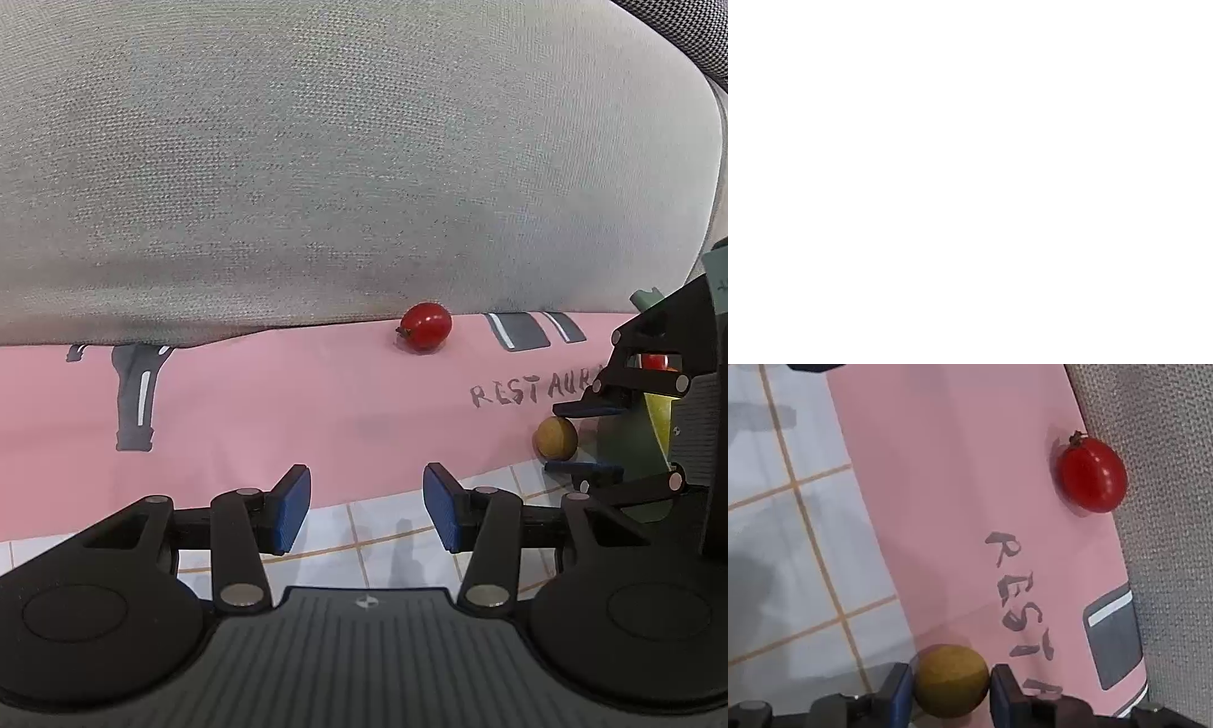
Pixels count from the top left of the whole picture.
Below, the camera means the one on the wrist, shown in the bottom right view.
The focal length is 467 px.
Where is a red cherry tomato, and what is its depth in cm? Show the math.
Pixel: (1092, 475)
Endpoints: (1054, 458), (1127, 491)
Size in the image = sqrt((1127 - 1054)**2 + (491 - 458)**2) = 80 px
Real size ~ 3.3 cm
Distance from the camera = focal length * real size / size in the image = 467 * 3.3 / 80 = 19.3 cm
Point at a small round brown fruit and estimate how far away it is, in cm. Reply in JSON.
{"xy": [950, 679], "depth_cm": 13.3}
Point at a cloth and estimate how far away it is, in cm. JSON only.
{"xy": [935, 410], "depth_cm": 15.6}
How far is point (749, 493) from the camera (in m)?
0.126
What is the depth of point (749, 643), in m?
0.126
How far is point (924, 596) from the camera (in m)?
0.152
